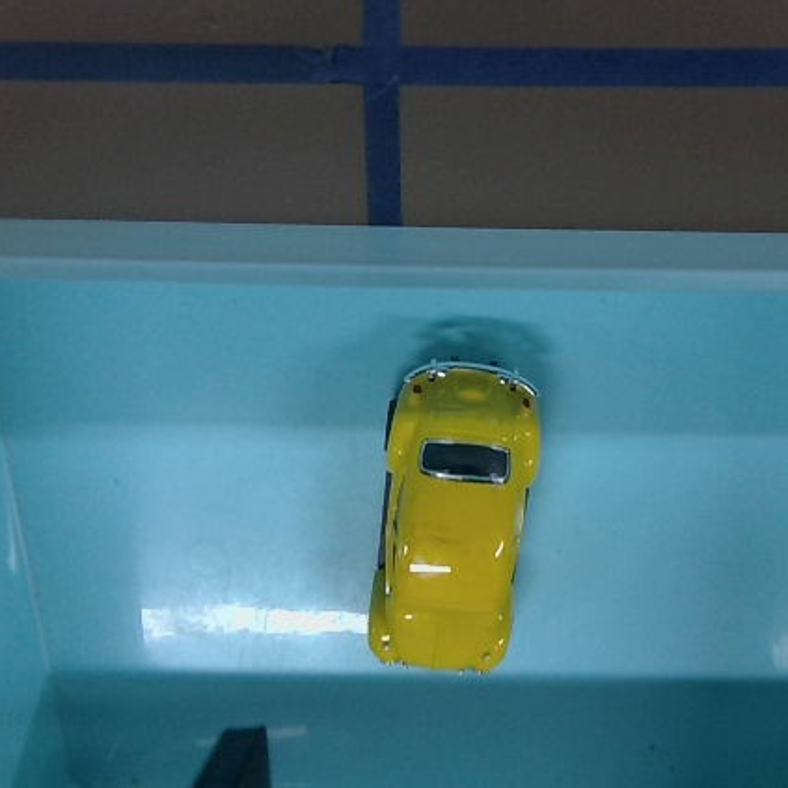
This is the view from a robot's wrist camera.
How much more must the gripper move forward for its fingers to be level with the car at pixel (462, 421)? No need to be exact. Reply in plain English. The axial distance from the jaws to the car at pixel (462, 421) is 10 cm.
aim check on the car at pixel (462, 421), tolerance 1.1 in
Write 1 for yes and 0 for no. 0
